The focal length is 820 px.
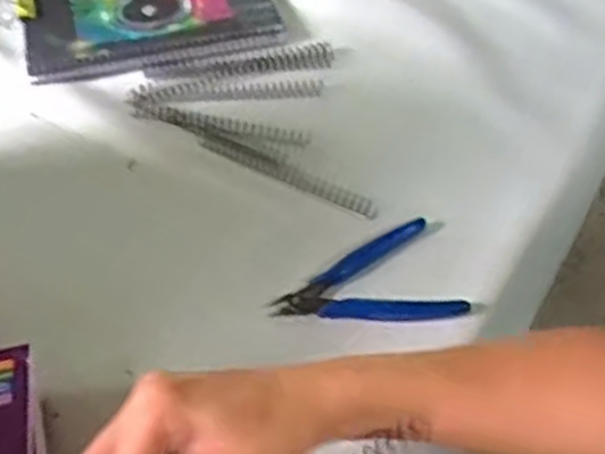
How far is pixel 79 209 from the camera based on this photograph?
1.974ft

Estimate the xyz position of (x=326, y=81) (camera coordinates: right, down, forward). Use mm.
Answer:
(21, -117, 673)

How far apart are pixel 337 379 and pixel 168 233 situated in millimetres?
257

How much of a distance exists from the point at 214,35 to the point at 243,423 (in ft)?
1.488

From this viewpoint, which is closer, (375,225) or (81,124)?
(375,225)

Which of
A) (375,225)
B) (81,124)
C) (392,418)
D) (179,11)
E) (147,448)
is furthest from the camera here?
(179,11)

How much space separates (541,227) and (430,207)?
0.078m

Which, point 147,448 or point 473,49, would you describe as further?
point 473,49

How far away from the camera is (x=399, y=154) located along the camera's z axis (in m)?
0.614

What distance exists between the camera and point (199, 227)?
1.913 ft

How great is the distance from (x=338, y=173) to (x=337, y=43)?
157 mm

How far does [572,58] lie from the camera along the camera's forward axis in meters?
0.678

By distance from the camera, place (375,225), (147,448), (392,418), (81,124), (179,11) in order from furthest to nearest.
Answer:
(179,11), (81,124), (375,225), (392,418), (147,448)

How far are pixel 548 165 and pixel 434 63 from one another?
0.152 m

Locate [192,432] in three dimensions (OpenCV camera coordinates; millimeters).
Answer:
(-44, 84, 332)

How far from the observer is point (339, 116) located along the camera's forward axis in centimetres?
64.1

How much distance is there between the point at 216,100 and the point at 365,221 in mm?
172

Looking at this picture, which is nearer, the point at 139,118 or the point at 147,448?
the point at 147,448

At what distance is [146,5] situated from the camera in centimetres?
74.7

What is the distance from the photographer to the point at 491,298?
20.26 inches

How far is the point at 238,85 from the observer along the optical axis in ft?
2.225

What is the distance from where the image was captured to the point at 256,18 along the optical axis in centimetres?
73.4

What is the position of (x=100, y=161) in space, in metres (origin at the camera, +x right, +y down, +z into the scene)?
(-0.148, -0.048, 0.627)
